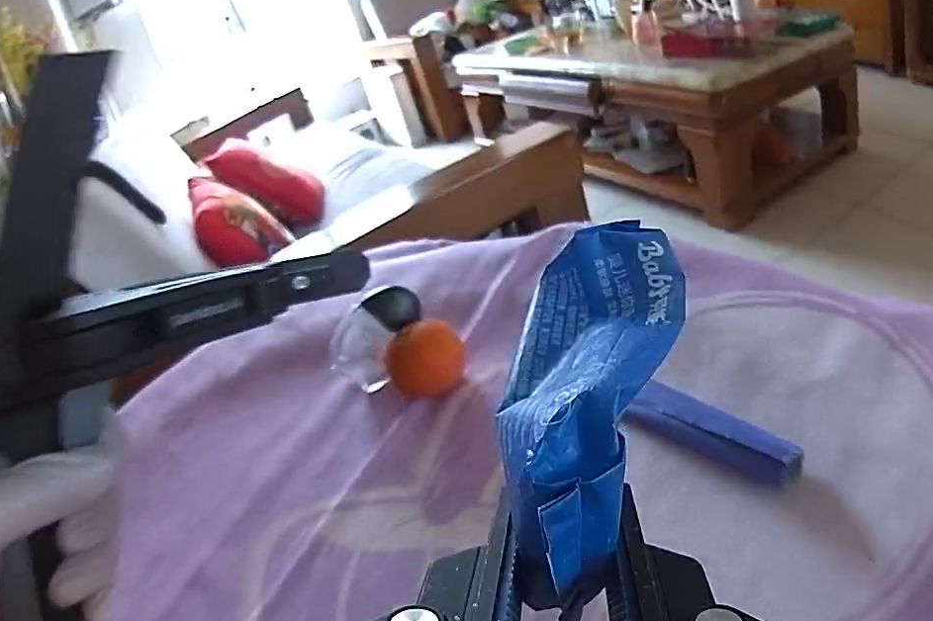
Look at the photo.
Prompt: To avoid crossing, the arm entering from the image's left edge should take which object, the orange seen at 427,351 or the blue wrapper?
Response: the orange

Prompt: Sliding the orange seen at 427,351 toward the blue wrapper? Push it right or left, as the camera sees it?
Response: right

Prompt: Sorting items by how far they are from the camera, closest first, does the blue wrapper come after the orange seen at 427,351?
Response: no

